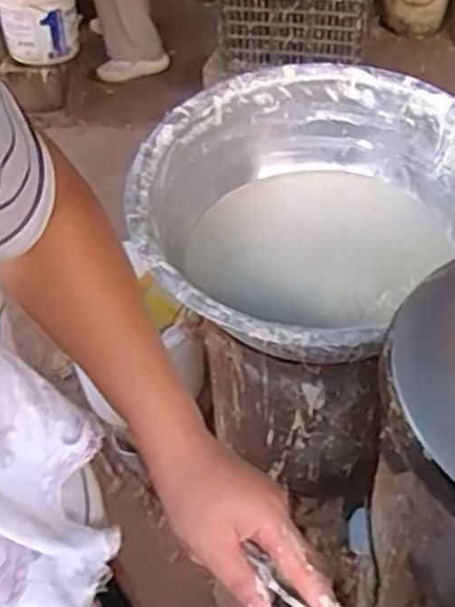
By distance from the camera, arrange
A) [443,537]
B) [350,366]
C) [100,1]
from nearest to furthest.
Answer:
[443,537] < [350,366] < [100,1]

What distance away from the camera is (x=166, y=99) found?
263.3 cm

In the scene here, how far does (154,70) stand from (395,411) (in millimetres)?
2288

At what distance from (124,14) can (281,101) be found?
1.600 m

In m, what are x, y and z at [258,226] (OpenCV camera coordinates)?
(0.054, -0.129, 1.174)

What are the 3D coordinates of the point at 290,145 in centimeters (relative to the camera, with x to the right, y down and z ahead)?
(11.2, -27.6, 121.4)

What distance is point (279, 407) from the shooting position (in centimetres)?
107.3

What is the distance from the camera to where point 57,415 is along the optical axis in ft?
0.913

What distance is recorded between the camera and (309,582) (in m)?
0.409

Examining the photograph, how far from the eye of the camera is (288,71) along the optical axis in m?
1.152

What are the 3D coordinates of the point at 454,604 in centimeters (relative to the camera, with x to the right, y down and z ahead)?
(22.2, 29.0, 68.6)

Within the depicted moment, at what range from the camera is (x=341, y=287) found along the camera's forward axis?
3.511ft

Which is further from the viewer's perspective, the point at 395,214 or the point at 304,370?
the point at 395,214

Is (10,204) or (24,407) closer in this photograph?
(24,407)

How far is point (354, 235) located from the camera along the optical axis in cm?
114.1

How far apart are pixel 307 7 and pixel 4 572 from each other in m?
2.169

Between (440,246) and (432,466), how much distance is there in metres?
0.562

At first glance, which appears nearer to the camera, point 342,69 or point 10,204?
point 10,204

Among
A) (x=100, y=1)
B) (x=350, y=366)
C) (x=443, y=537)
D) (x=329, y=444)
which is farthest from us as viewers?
(x=100, y=1)

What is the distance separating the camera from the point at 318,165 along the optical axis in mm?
1226

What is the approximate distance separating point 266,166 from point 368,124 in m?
0.190

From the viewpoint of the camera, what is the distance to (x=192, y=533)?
43.2cm

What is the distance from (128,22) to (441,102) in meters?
1.765
